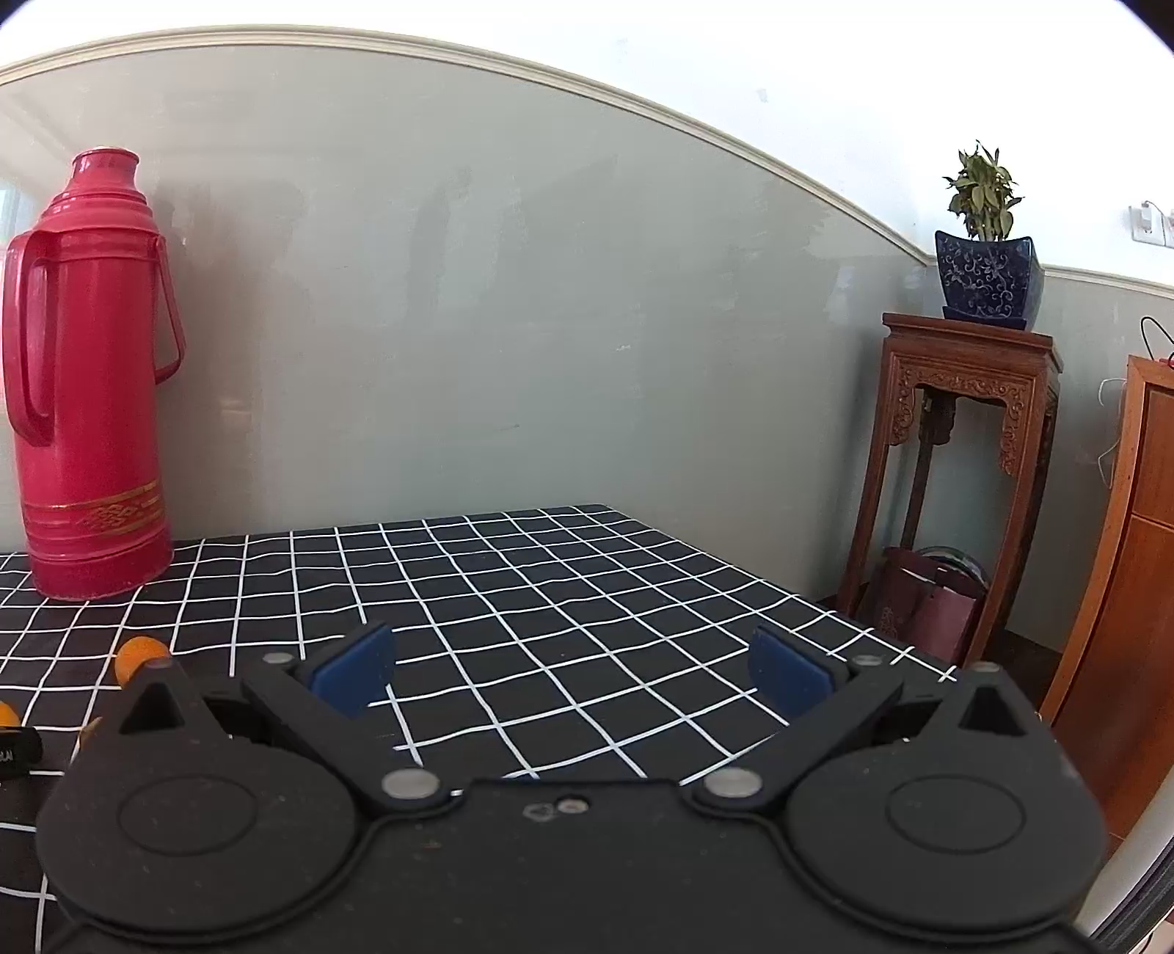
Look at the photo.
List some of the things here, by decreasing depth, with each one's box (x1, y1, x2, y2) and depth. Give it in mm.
1. dark red bag: [856, 547, 985, 664], 771 mm
2. green potted plant: [935, 142, 1043, 329], 654 mm
3. blue flower pot: [935, 231, 1043, 330], 640 mm
4. orange fruit: [114, 636, 170, 688], 212 mm

